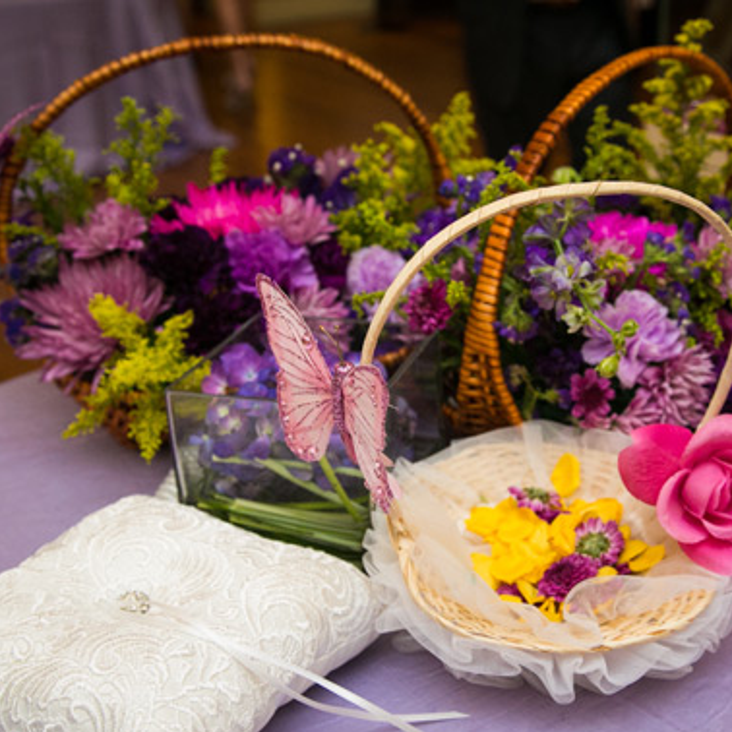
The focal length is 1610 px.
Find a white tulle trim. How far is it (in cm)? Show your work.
Pixel: (457, 581)
Edge pixels: (376, 516), (721, 636)
Size in pixels = sqrt((721 - 376)**2 + (636 - 516)**2) = 365 px
True size ~ 19.7 cm
Distance from the camera = focal length * true size / size in pixels = 1610 * 19.7 / 365 = 86.9 cm
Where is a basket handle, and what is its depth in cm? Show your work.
Pixel: (206, 45)
Edge pixels: (16, 146), (392, 80)
Size in pixels = sqrt((392 - 16)**2 + (146 - 80)**2) = 382 px
True size ~ 24.9 cm
Distance from the camera = focal length * true size / size in pixels = 1610 * 24.9 / 382 = 104.9 cm
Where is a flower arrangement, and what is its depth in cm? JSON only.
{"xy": [179, 252], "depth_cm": 99.7}
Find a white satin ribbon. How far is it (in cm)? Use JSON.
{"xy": [299, 671], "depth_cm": 81.8}
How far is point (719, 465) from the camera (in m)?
0.852
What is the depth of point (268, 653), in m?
0.820
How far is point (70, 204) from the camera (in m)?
1.077
